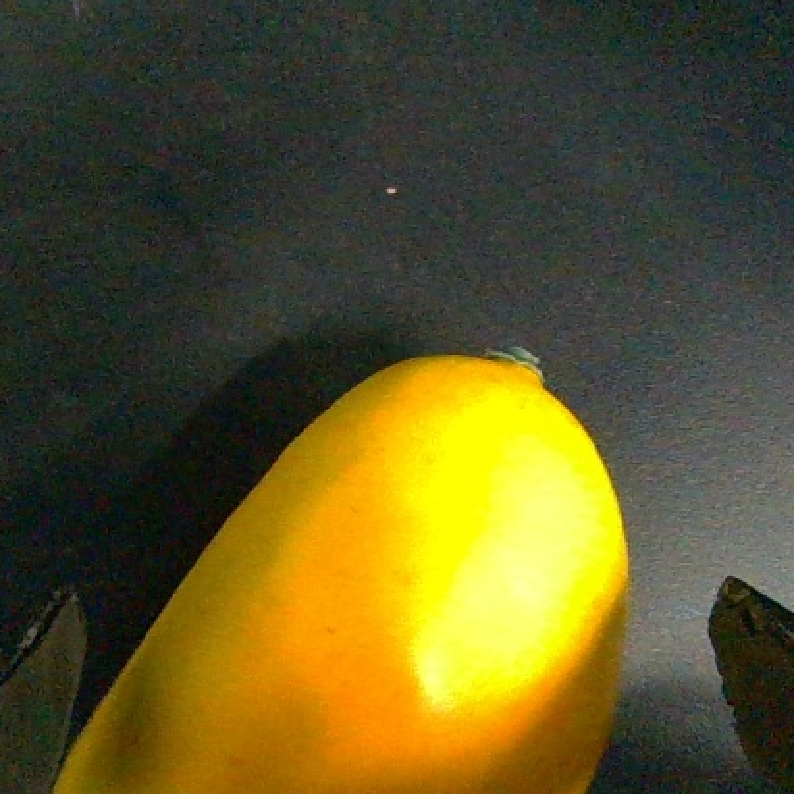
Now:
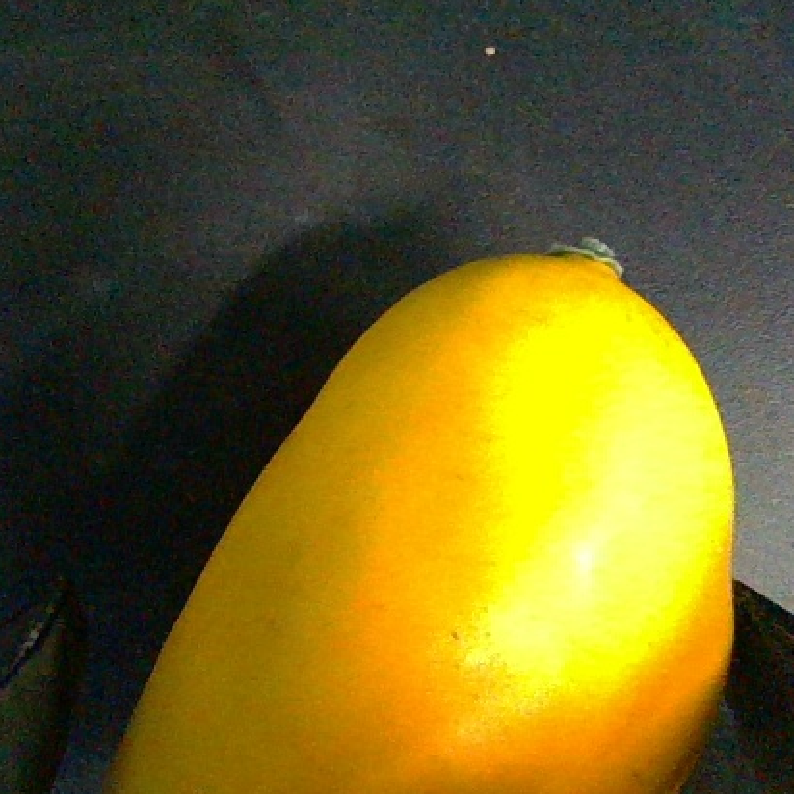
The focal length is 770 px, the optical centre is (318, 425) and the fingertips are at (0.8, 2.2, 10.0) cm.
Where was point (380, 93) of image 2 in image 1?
[295, 229]
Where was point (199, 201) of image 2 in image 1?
[152, 329]
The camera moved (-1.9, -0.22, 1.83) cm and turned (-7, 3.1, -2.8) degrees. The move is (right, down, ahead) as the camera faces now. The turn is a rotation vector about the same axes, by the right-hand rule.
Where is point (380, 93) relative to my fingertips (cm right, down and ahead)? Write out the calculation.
Same point in image 1: (295, 229)
Lens distortion: small
With the camera's turn undone = (295, 229) rotated by (7, -3.1, 2.8) degrees = (264, 122)
Disparity in x = 264 − 380 = -116 px
Pixels from centre = 264 − 318 = -54 px
Depth = (focal length × move right − pixels from centre × move ahead) / disparity = (770 × (-1.9) − (-54) × 1.83) / (-116) = (-1463 − (-98.82)) / (-116) = -1364.18 / (-116) = 11.8 cm
Right of the camera = (x − centre x) × depth / focal length = (380 − 318) × 11.8 / 770 = 1.0 cm
Down from the camera = (y − centre y) × depth / focal length = (93 − 425) × 11.8 / 770 = -5.1 cm
Offset = (right, down, depth) − fingertips = (1.0, -5.1, 11.8) − (0.8, 2.2, 10.0) = (0.2, -7.3, 1.8) cm
Would closing now pinch that exact spot? no
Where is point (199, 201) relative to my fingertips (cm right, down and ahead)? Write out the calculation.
Same point in image 1: (152, 329)
Lens distortion: small
With the camera's turn undone = (152, 329) rotated by (7, -3.1, 2.8) degrees = (111, 220)
Disparity in x = 111 − 199 = -88 px
Pixels from centre = 111 − 318 = -207 px
Depth = (focal length × move right − pixels from centre × move ahead) / disparity = (770 × (-1.9) − (-207) × 1.83) / (-88) = (-1463 − (-378.81)) / (-88) = -1084.19 / (-88) = 12.3 cm
Right of the camera = (x − centre x) × depth / focal length = (199 − 318) × 12.3 / 770 = -1.9 cm
Down from the camera = (y − centre y) × depth / focal length = (201 − 425) × 12.3 / 770 = -3.6 cm
Offset = (right, down, depth) − fingertips = (-1.9, -3.6, 12.3) − (0.8, 2.2, 10.0) = (-2.7, -5.8, 2.3) cm
Would closing now pinch that exact spot? no
